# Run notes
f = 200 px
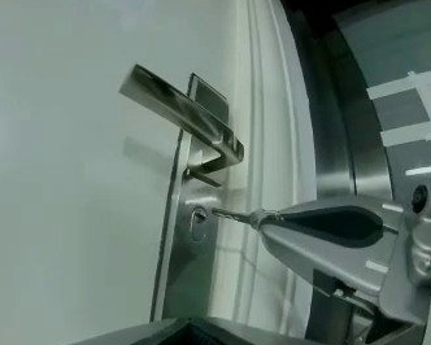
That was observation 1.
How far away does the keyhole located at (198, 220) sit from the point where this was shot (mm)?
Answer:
204 mm.
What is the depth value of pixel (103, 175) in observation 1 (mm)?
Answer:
154 mm.
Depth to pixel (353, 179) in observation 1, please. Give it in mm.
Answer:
486 mm.
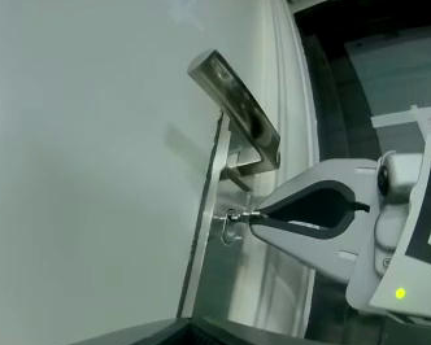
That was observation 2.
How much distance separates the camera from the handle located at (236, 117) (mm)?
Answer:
161 mm.
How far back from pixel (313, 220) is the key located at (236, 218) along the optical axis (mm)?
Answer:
37 mm.
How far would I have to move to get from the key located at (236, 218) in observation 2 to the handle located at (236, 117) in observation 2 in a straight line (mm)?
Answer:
102 mm.
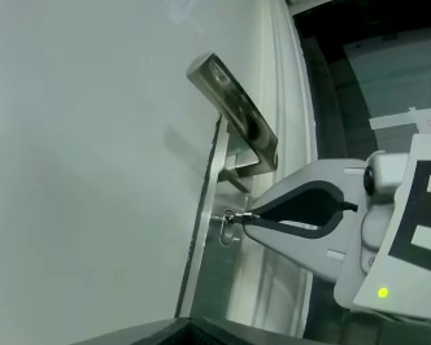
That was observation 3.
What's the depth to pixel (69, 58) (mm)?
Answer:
120 mm.
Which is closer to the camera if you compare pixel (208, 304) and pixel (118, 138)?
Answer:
Pixel (118, 138).
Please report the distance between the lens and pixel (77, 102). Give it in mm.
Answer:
119 mm.
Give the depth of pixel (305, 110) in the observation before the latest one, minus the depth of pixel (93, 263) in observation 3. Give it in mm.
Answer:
300 mm.
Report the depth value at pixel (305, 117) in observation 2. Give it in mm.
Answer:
390 mm.
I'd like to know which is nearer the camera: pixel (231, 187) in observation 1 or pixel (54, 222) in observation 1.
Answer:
Pixel (54, 222) in observation 1.
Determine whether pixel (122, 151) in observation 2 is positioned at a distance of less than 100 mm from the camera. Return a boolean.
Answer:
False
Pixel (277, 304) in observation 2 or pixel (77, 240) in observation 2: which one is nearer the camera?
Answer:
Pixel (77, 240) in observation 2.
